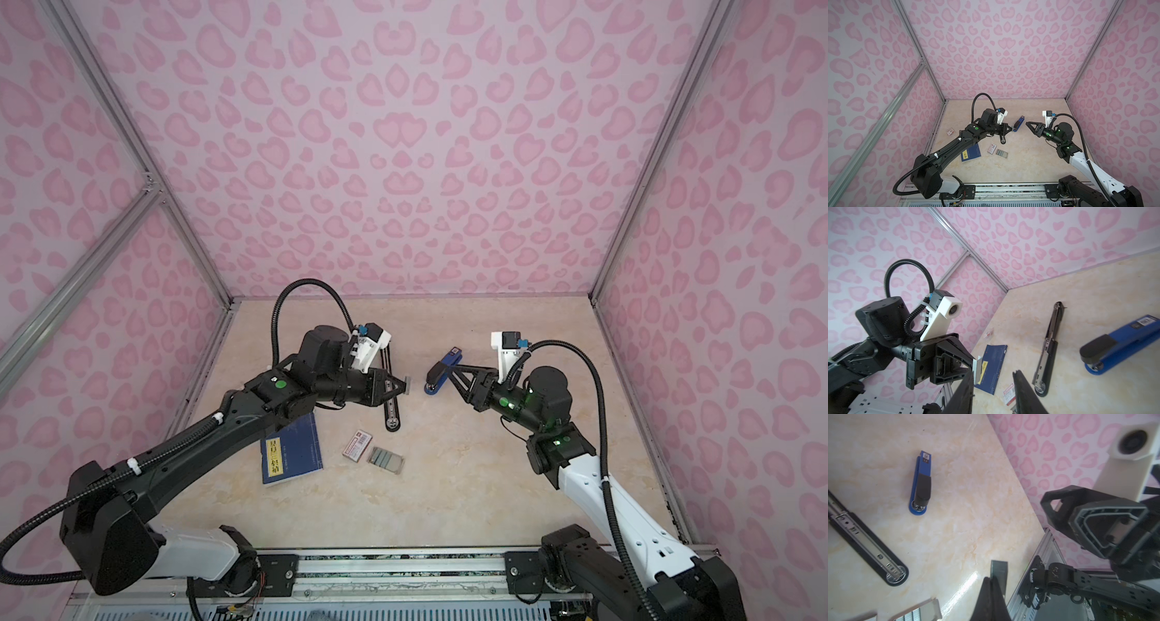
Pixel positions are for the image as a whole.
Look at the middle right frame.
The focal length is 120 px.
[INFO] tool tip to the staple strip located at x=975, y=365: 0.09 meters
